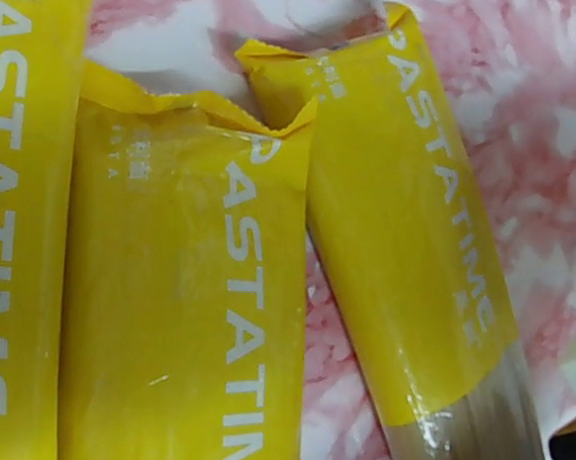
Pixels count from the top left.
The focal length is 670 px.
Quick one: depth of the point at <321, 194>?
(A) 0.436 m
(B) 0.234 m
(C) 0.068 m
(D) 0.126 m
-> B
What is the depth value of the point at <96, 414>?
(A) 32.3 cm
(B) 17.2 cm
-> B
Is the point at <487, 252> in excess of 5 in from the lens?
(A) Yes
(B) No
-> A
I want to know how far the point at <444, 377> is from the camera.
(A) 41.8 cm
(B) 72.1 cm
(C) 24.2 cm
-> C
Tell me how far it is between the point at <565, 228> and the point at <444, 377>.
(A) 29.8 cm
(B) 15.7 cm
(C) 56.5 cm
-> B
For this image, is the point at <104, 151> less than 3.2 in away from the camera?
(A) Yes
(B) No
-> B
